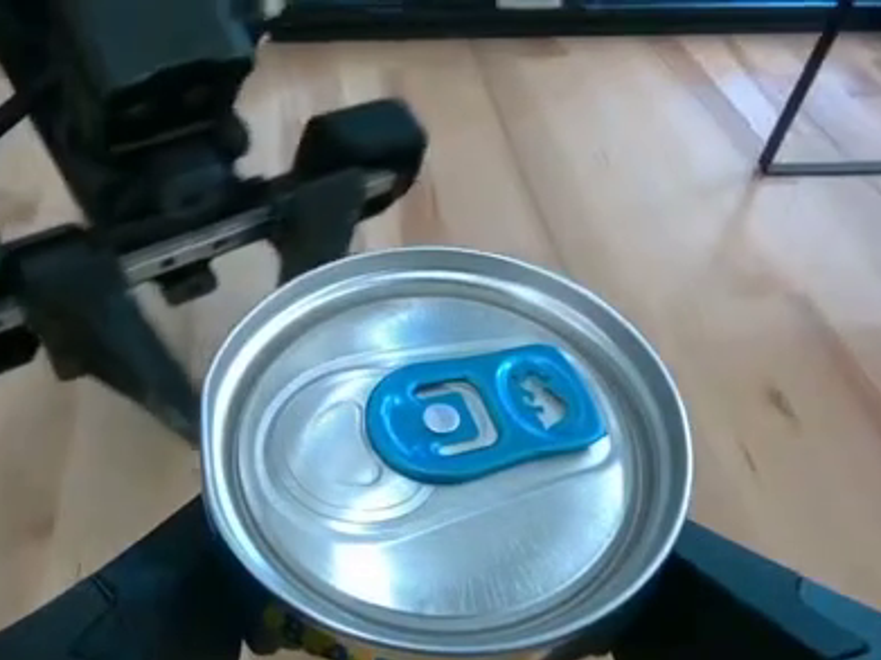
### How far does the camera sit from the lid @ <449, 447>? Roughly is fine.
9 centimetres

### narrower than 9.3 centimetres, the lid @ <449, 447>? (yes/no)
yes

